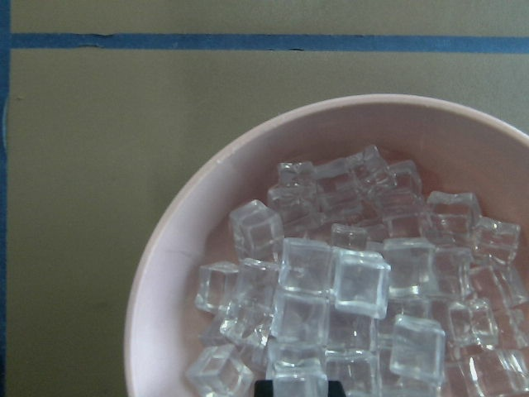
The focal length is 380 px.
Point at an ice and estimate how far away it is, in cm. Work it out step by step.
Position in the image: (362, 272)
Edges: (356, 314), (363, 251)
Apparent size = sqrt((363 - 356)^2 + (314 - 251)^2) = 63 px
True size: about 2.8 cm
Depth = focal length * true size / apparent size = 380 * 2.8 / 63 = 16.9 cm
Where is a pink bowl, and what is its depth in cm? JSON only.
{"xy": [465, 150], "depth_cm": 16.7}
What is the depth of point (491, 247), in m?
0.190
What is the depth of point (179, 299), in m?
0.192
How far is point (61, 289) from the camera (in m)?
0.252
